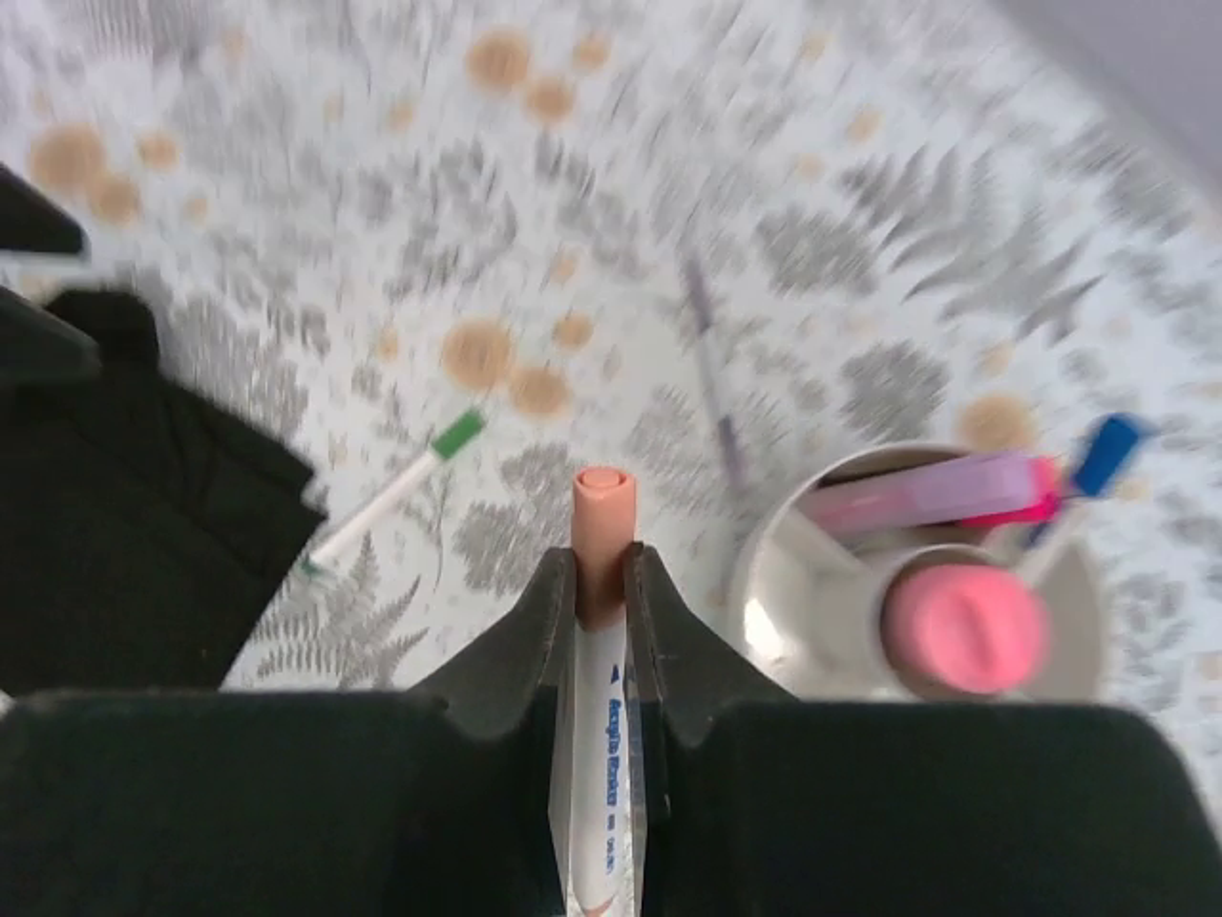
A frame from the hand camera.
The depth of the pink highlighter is 12.0 in.
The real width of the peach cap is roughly 0.4 in.
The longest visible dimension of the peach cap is 1.2 in.
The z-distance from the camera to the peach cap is 5.5 in.
